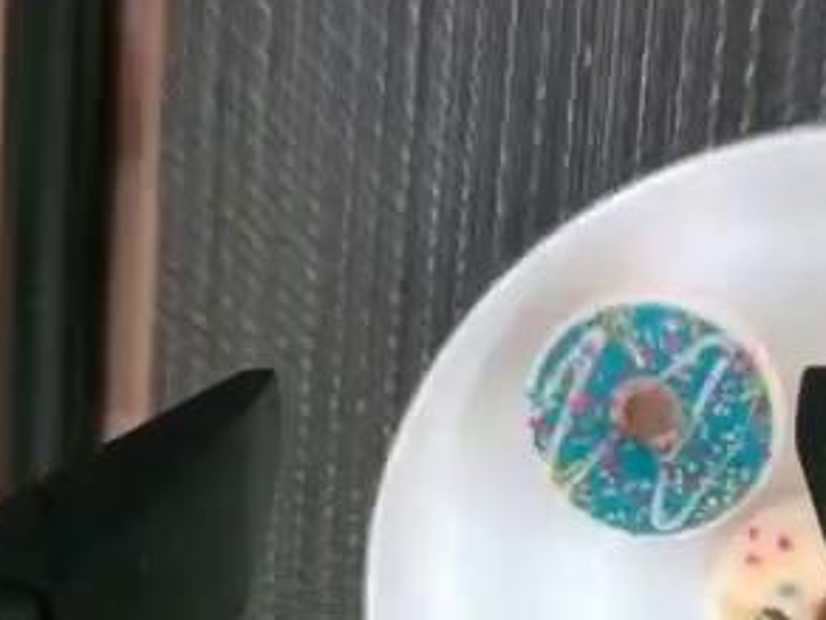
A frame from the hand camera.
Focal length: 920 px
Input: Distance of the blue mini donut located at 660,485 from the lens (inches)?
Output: The camera is 6.5 inches from the blue mini donut located at 660,485.
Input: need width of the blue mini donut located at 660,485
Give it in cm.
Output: Something like 4.3 centimetres.
